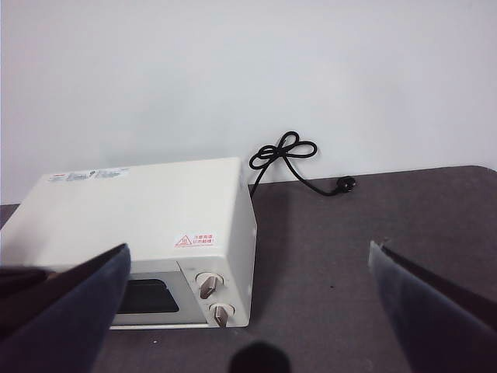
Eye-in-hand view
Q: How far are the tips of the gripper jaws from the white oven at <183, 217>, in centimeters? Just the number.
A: 36.8
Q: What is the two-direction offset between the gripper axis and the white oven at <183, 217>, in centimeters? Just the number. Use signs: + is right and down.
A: [-9.8, 14.6]
